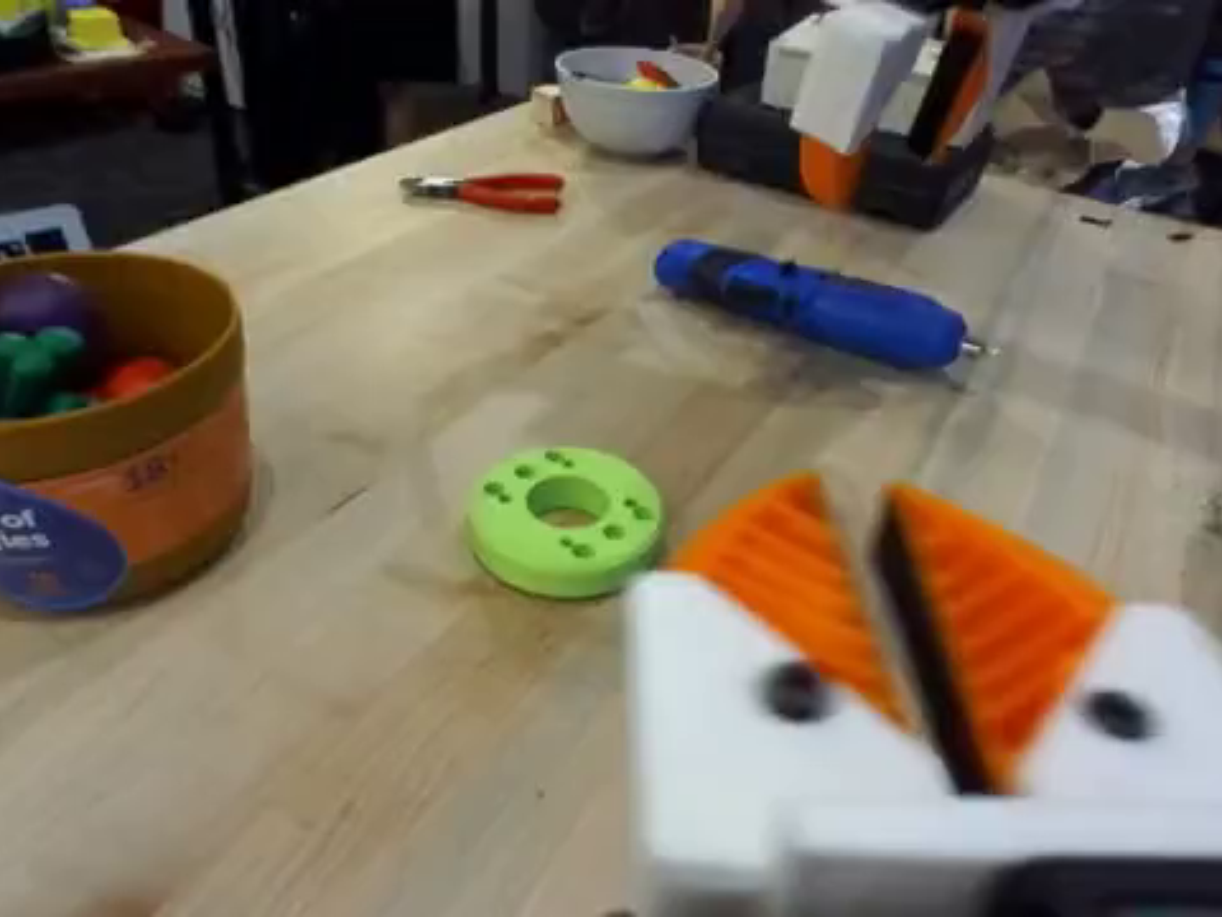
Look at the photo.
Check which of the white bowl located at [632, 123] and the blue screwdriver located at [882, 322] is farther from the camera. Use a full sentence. Checking the white bowl located at [632, 123] against the blue screwdriver located at [882, 322], the farther from the camera turns out to be the white bowl.
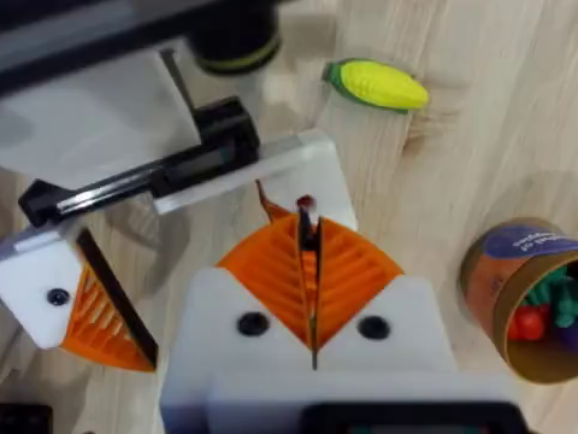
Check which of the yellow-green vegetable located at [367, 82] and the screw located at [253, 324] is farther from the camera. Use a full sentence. Checking the yellow-green vegetable located at [367, 82] against the screw located at [253, 324], the farther from the camera turns out to be the yellow-green vegetable.
